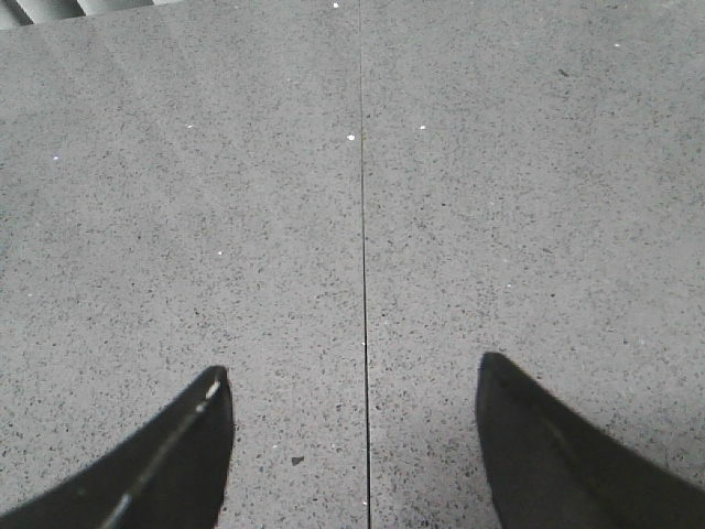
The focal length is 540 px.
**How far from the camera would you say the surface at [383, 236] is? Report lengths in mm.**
From the viewpoint of this photo, the surface at [383, 236] is 394 millimetres away.

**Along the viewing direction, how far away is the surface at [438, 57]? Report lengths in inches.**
In camera coordinates, the surface at [438, 57] has a depth of 19.3 inches.

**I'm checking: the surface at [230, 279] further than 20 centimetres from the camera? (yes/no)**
yes

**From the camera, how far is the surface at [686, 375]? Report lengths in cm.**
The range from the camera to the surface at [686, 375] is 30.9 centimetres.

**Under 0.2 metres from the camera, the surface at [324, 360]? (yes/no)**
no

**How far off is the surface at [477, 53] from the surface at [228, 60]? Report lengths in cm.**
The surface at [228, 60] and the surface at [477, 53] sit about 23.9 centimetres from each other.

